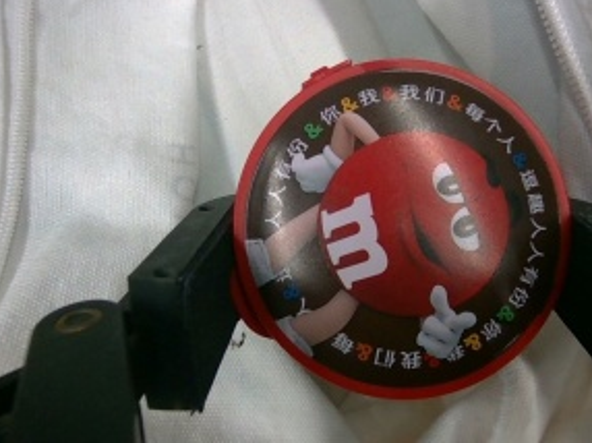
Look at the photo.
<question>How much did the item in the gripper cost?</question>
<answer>The photo doesn't show a price, so I can't tell.</answer>
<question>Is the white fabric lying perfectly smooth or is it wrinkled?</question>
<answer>It is wrinkled, with loose folds.</answer>
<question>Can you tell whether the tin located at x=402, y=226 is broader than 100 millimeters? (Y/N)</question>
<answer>N</answer>
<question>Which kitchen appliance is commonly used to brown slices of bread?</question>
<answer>A toaster</answer>
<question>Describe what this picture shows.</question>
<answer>A dark gripper holds a round red container decorated with a cartoon candy character and Chinese writing, above some white fabric.</answer>
